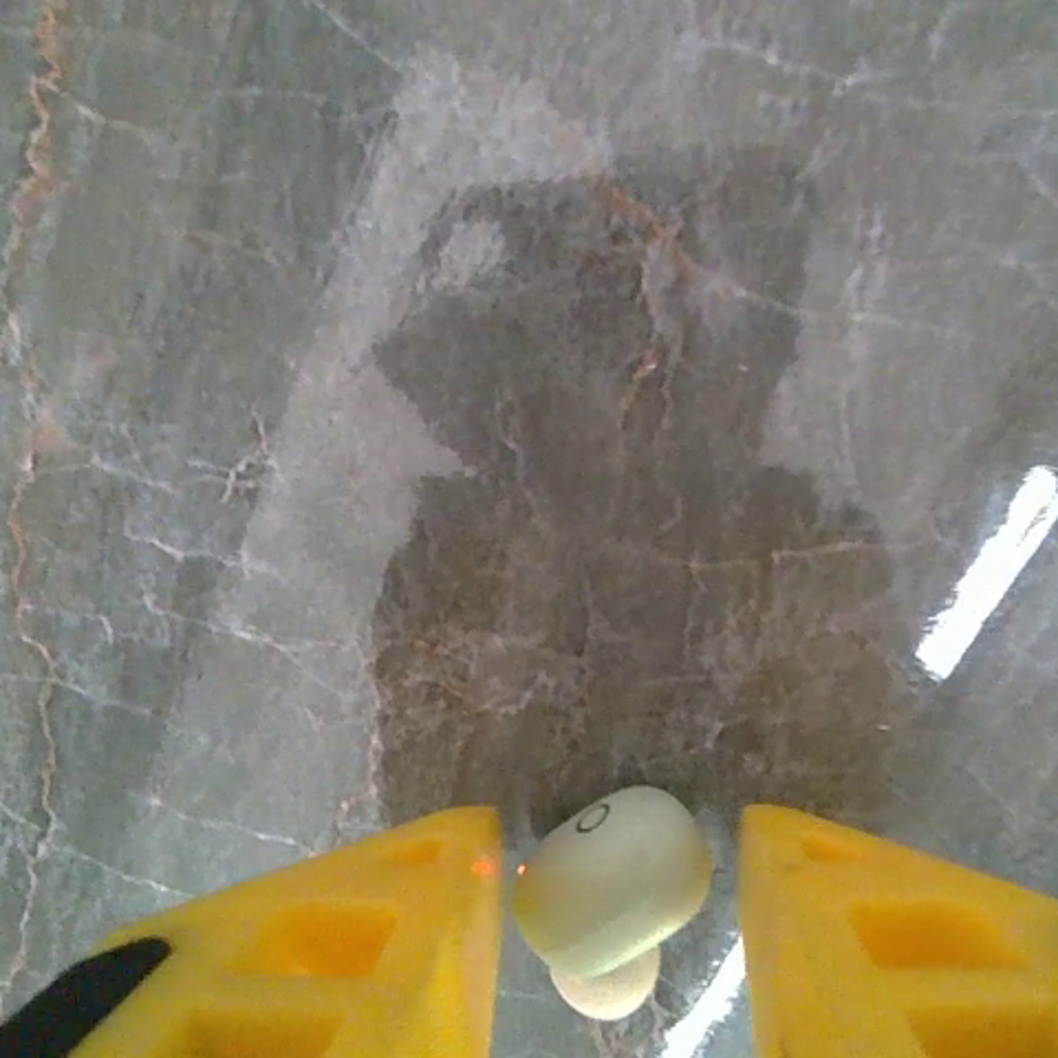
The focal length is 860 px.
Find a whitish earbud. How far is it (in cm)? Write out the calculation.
Location: (607, 880)
Edges: (539, 958), (707, 841)
Size in the image = √((707 - 539)² + (958 - 841)²) = 205 px
Real size ≈ 2.1 cm
Depth = focal length · real size / size in the image = 860 · 2.1 / 205 = 8.8 cm
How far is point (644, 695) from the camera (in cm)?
9.3
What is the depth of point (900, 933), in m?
0.07
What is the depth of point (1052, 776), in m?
0.09
